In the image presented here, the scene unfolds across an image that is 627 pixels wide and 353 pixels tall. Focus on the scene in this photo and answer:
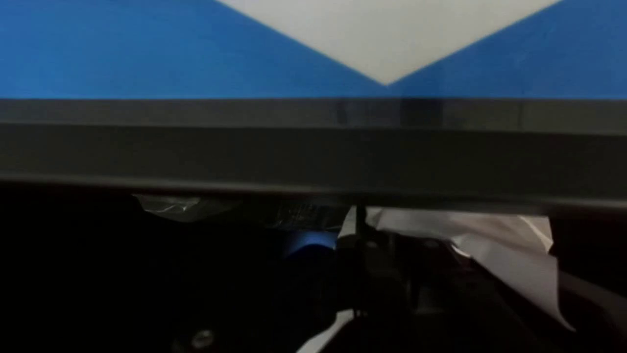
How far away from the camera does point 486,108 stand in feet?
0.270

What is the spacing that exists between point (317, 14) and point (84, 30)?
0.237 feet

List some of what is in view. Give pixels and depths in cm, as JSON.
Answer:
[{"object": "smooth blue sign", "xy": [313, 54], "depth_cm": 9.4}]

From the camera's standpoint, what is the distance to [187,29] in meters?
0.103

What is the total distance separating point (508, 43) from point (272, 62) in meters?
0.058

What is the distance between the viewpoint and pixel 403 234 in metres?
0.142

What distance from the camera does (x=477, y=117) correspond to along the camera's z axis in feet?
0.270

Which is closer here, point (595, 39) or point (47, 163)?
point (595, 39)

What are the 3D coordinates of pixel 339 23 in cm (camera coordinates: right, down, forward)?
(0.6, -4.1, 9.5)

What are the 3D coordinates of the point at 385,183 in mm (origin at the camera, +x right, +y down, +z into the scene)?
(16, 1, 83)

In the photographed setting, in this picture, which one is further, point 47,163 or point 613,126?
point 47,163

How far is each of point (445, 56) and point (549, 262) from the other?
77 mm

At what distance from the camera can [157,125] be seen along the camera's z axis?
97 millimetres

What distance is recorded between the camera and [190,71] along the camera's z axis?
99 mm

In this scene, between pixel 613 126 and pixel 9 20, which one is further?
pixel 9 20

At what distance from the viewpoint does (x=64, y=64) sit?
10.8 centimetres

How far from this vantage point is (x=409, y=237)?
0.139 m

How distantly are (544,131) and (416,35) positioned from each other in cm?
3.8
